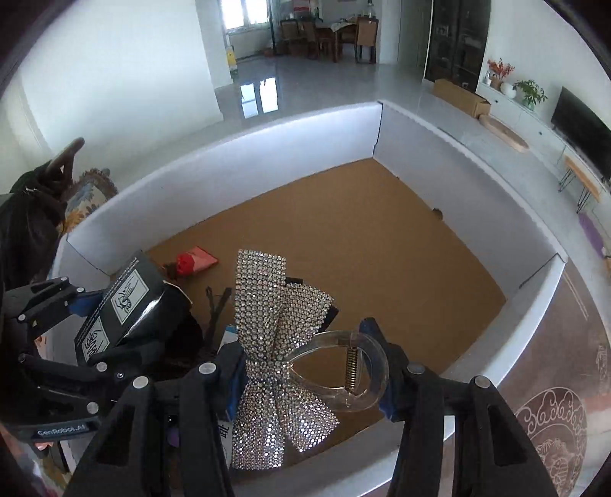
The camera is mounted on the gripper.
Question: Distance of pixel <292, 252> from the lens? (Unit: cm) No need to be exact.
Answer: Approx. 25 cm

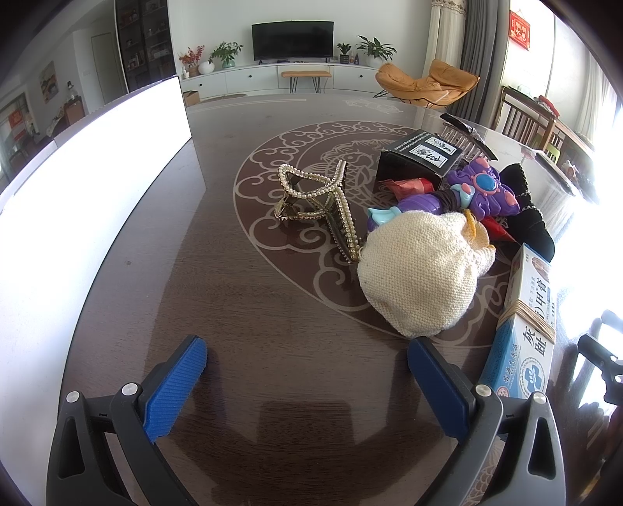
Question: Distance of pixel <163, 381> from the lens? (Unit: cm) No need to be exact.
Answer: Approx. 7 cm

